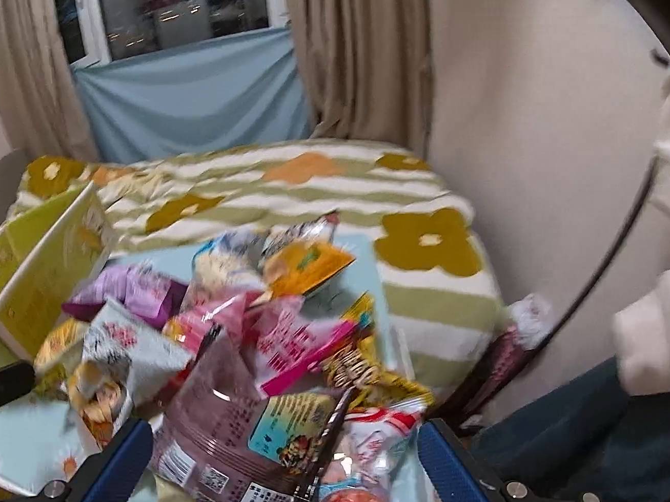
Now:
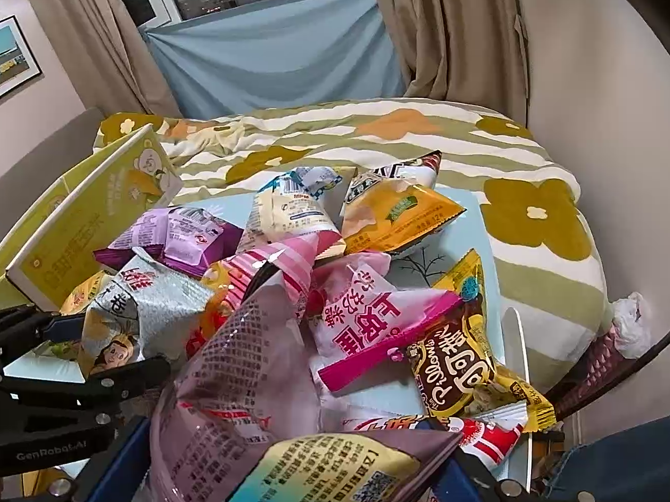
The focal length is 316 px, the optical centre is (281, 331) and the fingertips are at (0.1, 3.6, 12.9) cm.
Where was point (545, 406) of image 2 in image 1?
[423, 392]
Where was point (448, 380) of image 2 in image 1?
[351, 382]
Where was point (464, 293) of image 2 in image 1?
[360, 323]
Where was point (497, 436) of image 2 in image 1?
[401, 418]
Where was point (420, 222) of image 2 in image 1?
[322, 270]
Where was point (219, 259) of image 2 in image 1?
[172, 311]
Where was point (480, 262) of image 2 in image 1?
[373, 300]
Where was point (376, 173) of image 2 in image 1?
[286, 234]
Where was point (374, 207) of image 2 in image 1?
[288, 260]
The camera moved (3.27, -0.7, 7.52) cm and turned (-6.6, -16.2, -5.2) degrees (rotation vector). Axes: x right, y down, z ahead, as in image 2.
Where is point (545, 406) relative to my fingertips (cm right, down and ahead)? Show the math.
Same point in image 1: (423, 392)
Lens distortion: too large to triangulate
Depth ≈ 11.7 cm
Right of the camera ≈ 13.7 cm
Down from the camera ≈ 3.9 cm
From the fingertips = (right, down, depth) - fingertips = (13.7, 3.9, 11.7) - (0.1, 3.6, 12.9) = (13.6, 0.3, -1.2) cm
Is that point where the fingertips would close? no
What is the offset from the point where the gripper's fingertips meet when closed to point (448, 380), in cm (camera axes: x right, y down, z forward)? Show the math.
Same point in image 1: (351, 382)
Lens distortion: too large to triangulate
Depth ≈ 15.1 cm
Right of the camera ≈ 9.0 cm
Down from the camera ≈ 2.7 cm
From the fingertips = (right, down, depth) - fingertips = (9.0, 2.7, 15.1) - (0.1, 3.6, 12.9) = (8.9, -0.9, 2.2) cm
Is that point where the fingertips would close? no
